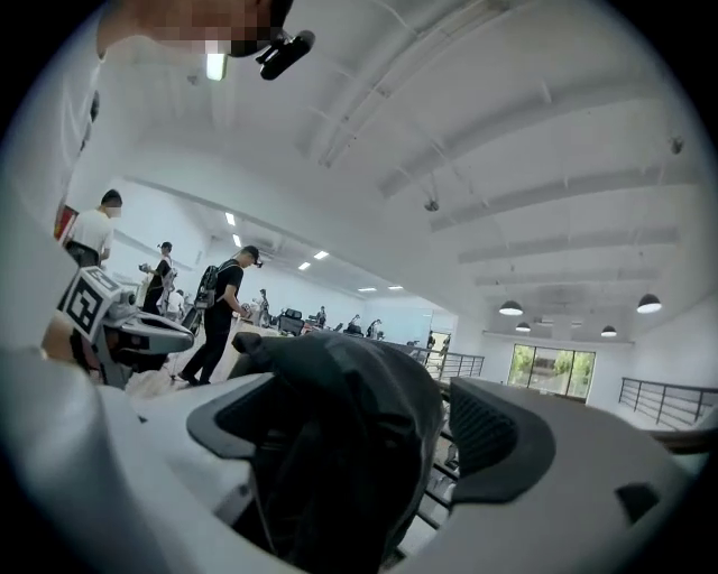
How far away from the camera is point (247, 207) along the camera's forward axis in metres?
1.73

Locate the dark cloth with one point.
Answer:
(349, 427)

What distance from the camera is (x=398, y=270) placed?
3.18 metres

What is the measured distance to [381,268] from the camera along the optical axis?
294.5 centimetres

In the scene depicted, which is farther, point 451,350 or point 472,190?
point 451,350

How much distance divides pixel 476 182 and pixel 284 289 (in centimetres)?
655.0

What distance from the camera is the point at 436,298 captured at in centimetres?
387.1

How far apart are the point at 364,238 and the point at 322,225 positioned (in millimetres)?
725

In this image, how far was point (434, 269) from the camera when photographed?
3.79 meters

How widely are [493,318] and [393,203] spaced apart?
5.59 m

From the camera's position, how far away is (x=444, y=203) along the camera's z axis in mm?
2701

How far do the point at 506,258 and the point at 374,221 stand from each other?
3.32m

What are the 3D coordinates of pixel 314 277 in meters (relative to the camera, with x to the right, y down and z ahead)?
(-1.852, -0.620, 6.853)

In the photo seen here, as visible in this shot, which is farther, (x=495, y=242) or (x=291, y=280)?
(x=291, y=280)

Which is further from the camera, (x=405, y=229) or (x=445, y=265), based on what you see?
(x=445, y=265)

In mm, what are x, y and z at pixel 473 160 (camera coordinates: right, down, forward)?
(1573, -1815, 1723)

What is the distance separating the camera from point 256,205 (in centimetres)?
179.0

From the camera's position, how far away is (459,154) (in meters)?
1.57
